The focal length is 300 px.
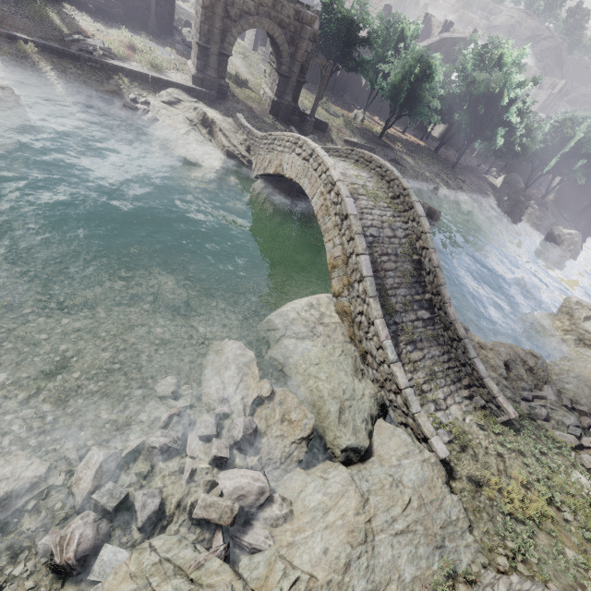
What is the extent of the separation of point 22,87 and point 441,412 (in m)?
23.0

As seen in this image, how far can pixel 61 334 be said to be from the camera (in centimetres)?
800

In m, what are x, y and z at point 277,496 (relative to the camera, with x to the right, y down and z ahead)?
(-0.38, 4.23, 6.22)

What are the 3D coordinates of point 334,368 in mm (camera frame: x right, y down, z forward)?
(1188, 2222, 8945)

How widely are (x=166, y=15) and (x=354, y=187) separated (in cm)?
2611

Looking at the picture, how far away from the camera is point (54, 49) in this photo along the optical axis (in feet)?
51.9

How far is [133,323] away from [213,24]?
19279mm

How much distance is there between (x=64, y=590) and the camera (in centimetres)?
457

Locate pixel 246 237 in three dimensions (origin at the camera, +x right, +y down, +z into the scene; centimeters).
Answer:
(-244, -285, 1457)

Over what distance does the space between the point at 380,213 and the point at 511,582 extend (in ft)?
35.5

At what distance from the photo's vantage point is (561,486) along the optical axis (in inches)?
324

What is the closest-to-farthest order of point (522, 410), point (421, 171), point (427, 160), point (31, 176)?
point (522, 410)
point (31, 176)
point (421, 171)
point (427, 160)

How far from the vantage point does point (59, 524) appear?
203 inches

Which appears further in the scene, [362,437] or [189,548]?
[362,437]

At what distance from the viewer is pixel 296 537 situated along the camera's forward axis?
577 cm

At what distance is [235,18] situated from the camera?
18.1 m

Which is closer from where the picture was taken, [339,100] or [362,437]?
[362,437]

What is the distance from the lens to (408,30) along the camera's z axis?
3059 cm

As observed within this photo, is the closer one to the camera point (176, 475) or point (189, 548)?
point (189, 548)

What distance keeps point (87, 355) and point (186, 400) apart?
2.94m

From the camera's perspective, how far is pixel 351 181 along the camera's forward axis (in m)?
12.4

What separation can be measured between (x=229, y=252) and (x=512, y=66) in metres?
38.5

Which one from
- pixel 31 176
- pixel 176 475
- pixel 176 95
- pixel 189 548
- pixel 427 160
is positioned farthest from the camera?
pixel 427 160
